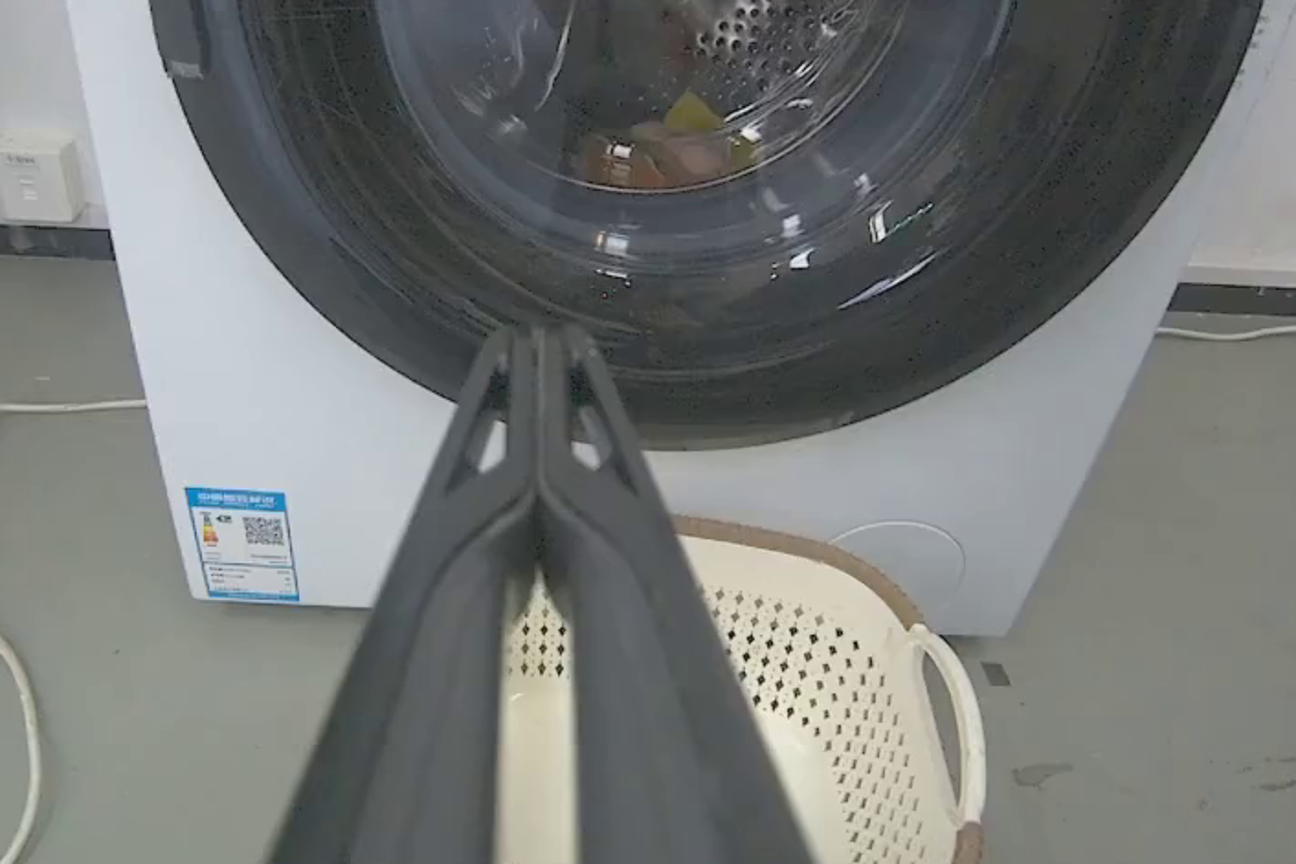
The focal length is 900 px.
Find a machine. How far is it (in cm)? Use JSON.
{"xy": [681, 4], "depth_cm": 46.9}
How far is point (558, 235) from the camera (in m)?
0.518
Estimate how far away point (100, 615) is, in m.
0.687
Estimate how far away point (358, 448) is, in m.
0.584
